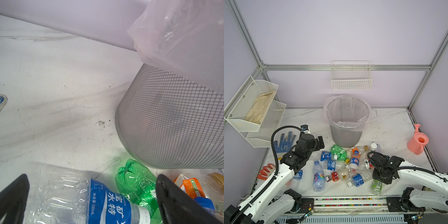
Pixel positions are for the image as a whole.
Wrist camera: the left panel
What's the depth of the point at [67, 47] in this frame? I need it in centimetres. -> 40.3 centimetres
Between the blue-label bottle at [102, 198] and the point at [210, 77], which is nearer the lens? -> The point at [210, 77]
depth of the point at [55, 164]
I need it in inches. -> 9.9 inches
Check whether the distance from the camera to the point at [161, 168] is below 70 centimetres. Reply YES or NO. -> YES
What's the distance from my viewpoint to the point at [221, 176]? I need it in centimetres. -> 33.6 centimetres
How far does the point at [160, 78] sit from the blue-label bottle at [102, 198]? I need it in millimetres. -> 205 millimetres
